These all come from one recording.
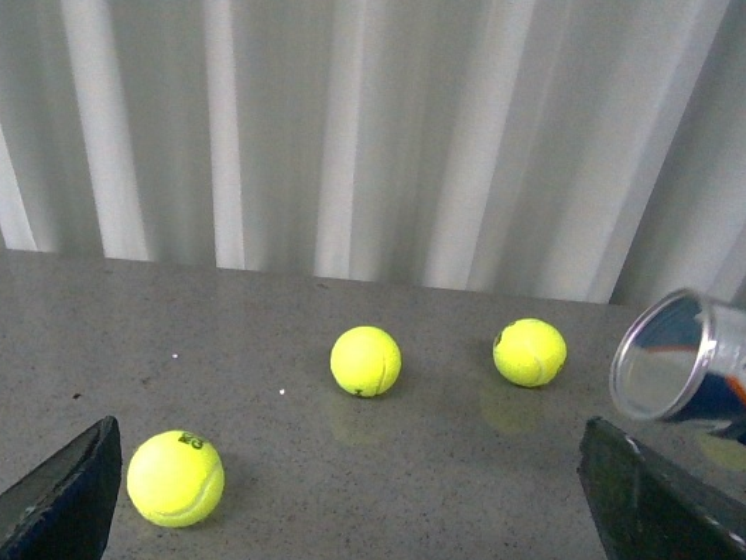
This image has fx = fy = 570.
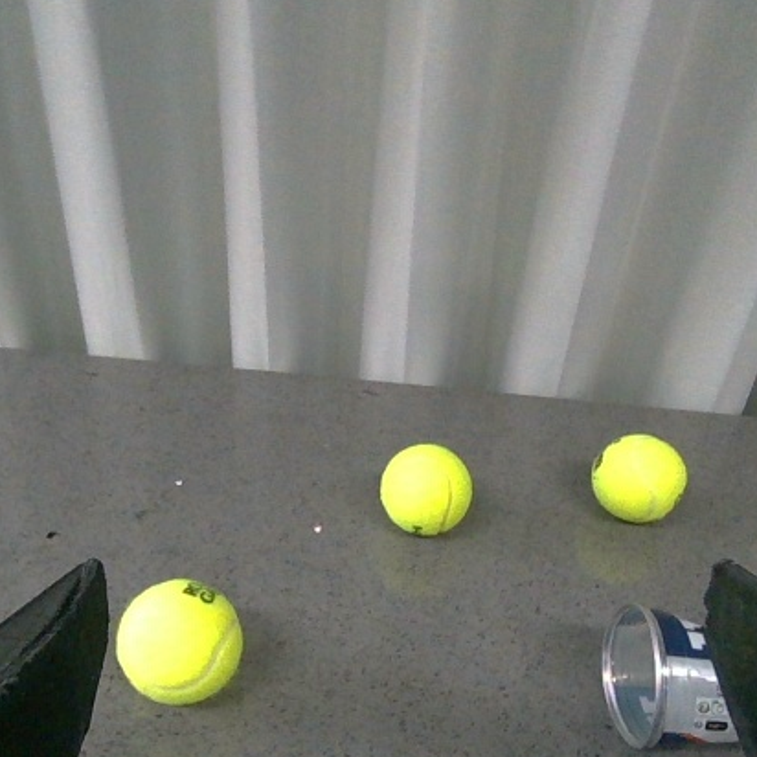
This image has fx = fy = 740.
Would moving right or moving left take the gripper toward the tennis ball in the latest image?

Left.

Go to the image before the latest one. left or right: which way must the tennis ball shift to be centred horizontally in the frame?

Right.

